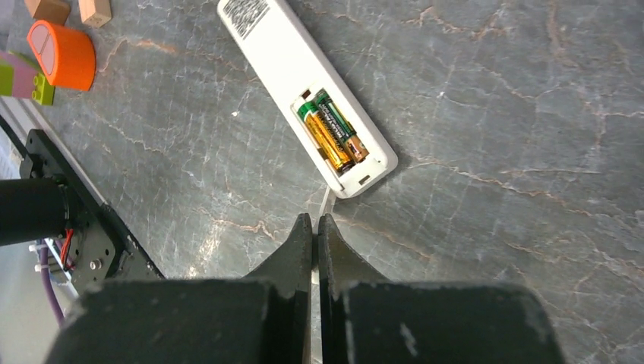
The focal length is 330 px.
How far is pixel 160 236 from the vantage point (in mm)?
284

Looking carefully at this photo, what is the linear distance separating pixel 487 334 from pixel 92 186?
39.0cm

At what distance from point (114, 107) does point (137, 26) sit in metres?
0.077

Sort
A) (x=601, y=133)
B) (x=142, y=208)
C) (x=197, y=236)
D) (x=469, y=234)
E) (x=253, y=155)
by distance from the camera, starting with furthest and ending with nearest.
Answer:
1. (x=142, y=208)
2. (x=197, y=236)
3. (x=253, y=155)
4. (x=469, y=234)
5. (x=601, y=133)

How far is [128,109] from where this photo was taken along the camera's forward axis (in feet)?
0.963

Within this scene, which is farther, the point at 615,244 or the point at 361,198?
the point at 361,198

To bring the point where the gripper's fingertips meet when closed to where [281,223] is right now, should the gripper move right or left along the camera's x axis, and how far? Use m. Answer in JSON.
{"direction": "left", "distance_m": 0.024}

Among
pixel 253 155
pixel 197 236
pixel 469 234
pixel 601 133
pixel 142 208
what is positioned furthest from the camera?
pixel 142 208

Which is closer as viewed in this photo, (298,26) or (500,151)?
(500,151)

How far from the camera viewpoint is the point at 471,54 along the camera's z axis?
157mm

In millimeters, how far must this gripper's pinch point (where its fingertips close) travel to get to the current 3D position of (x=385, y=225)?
52

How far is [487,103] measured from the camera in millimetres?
155

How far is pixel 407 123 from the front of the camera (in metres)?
0.174

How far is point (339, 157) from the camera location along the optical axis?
0.176 metres

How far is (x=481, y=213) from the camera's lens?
0.160m

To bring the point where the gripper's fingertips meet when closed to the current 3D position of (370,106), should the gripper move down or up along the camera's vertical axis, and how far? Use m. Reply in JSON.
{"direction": "up", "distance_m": 0.060}

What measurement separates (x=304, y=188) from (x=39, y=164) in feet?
1.104

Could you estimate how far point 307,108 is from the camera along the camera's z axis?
181mm

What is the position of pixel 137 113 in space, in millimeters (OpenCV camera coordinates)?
(-161, -62, 287)

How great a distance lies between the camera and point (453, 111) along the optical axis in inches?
6.41

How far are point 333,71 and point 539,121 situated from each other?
0.102 m

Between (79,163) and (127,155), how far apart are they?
8.7cm

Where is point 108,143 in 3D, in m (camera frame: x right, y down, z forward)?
(-0.203, -0.038, 0.312)

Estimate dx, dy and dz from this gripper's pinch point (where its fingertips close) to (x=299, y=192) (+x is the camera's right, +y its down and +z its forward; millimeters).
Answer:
(-12, -11, 61)

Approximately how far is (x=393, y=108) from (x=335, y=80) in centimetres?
3.5

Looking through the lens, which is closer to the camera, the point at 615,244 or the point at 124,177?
the point at 615,244

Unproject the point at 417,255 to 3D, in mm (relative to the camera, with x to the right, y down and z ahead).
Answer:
(52, 39, 177)
